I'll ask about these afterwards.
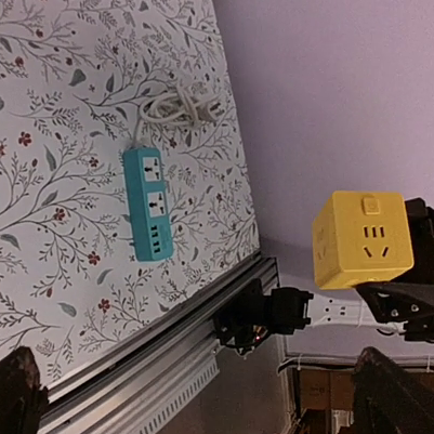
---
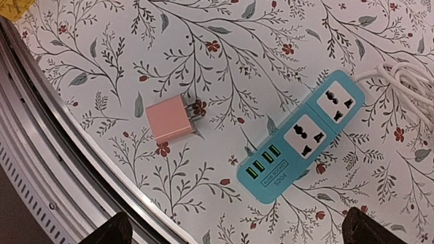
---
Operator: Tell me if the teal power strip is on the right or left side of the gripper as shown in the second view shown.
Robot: Right.
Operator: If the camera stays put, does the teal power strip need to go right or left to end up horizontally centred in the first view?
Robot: Right.
